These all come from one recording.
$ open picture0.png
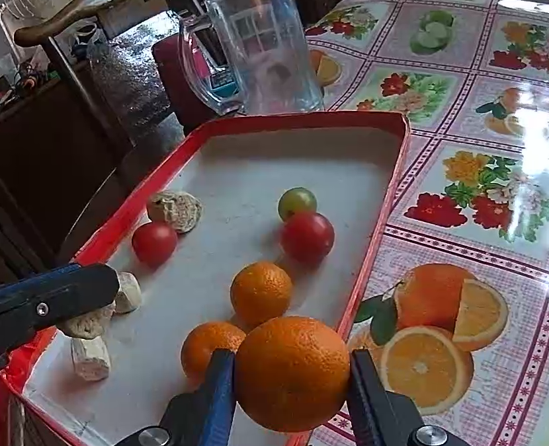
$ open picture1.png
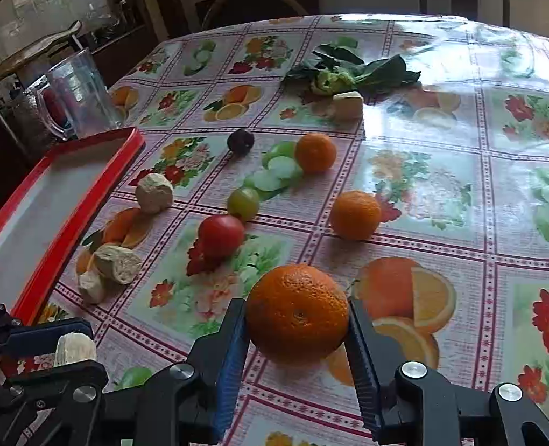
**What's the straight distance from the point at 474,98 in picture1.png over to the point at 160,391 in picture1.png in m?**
About 0.382 m

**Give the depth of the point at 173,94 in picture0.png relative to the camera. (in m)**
About 0.547 m

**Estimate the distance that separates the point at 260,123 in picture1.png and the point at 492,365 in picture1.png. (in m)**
About 0.326 m

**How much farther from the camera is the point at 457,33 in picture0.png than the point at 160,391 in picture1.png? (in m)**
0.337 m

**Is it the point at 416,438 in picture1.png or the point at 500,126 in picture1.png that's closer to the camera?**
The point at 416,438 in picture1.png

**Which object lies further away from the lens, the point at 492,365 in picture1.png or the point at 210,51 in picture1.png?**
The point at 210,51 in picture1.png

